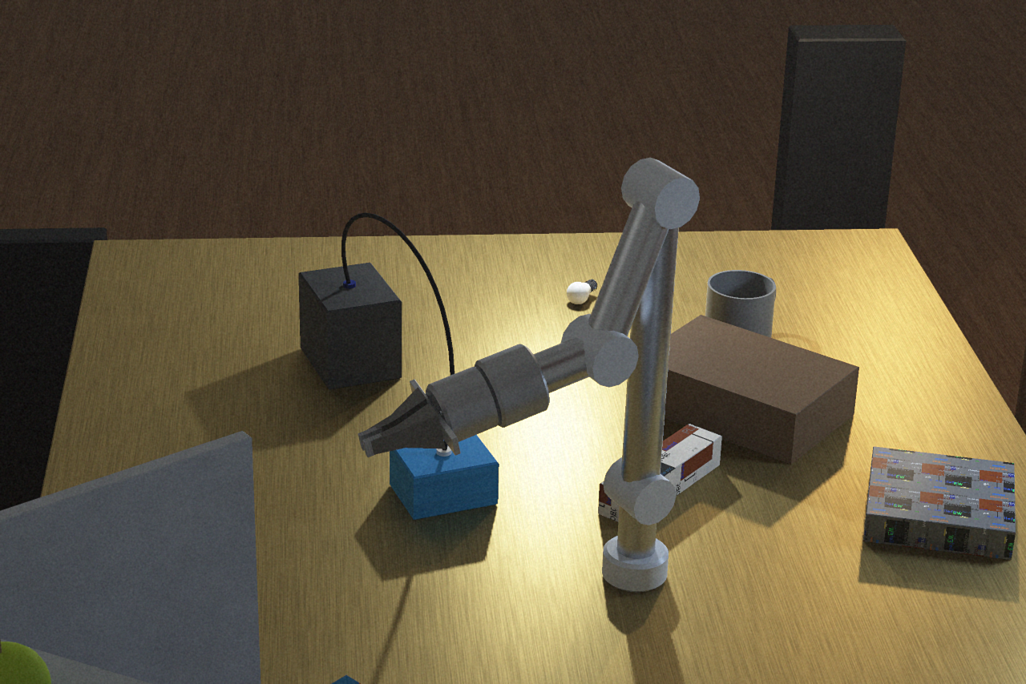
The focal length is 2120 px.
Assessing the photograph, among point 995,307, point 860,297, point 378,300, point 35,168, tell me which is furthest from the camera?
point 35,168

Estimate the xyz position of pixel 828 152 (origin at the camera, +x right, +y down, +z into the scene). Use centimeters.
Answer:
(62.5, -37.6, 419.9)

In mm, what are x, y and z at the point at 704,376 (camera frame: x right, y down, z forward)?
(230, 42, 2550)

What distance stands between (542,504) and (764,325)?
478 mm

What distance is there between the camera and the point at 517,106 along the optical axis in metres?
5.92

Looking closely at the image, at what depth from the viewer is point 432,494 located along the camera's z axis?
7.755ft

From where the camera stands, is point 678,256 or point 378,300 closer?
point 378,300

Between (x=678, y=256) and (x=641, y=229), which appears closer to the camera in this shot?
(x=641, y=229)

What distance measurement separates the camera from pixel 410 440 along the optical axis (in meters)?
2.01

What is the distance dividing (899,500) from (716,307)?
1.481 feet

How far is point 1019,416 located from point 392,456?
50.21 inches

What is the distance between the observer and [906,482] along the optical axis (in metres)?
2.40

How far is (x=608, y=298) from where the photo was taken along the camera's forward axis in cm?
206.0

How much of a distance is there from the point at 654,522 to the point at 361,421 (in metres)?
0.49

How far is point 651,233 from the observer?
206.0cm

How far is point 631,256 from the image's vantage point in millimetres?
2059

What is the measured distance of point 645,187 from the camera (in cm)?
205.9
